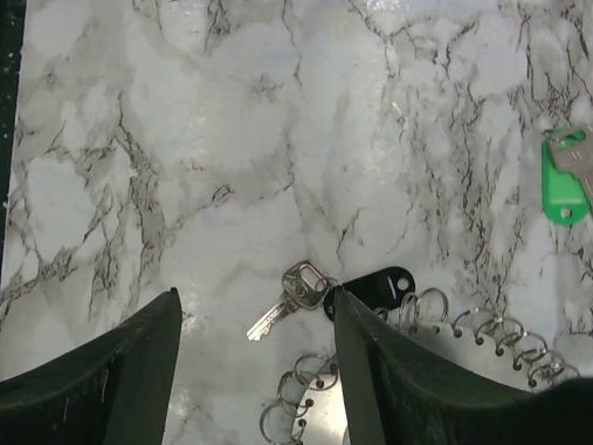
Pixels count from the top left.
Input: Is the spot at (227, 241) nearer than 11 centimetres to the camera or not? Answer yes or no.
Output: no
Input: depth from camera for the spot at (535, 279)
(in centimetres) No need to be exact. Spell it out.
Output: twenty-four centimetres
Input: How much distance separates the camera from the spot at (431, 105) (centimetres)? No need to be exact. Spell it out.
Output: twenty-four centimetres
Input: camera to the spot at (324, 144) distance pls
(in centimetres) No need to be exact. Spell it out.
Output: twenty-five centimetres
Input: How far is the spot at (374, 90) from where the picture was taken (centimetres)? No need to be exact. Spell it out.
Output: twenty-five centimetres
